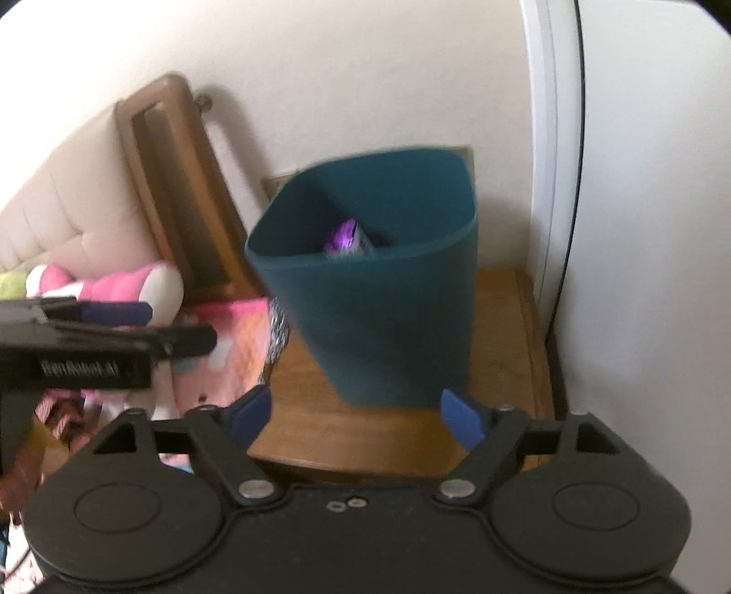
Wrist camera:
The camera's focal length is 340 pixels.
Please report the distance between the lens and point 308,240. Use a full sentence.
From the lens, point 308,240 is about 18.0 inches away.
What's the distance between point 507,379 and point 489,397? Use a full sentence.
Point 507,379 and point 489,397 are 1.7 inches apart.
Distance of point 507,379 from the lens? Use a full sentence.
Seen from the camera, point 507,379 lies at a depth of 18.0 inches.
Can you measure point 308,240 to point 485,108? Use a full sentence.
The distance separating point 308,240 and point 485,108 is roughly 13.7 inches.
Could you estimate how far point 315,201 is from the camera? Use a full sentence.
The distance between the lens and point 315,201 is 18.1 inches.
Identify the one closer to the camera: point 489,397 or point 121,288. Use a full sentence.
The nearer to the camera, of point 489,397 and point 121,288, is point 489,397.
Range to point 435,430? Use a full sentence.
The z-distance from the camera to point 435,430 is 17.4 inches.
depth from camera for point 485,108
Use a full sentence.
The range from the camera to point 485,108 is 16.9 inches.
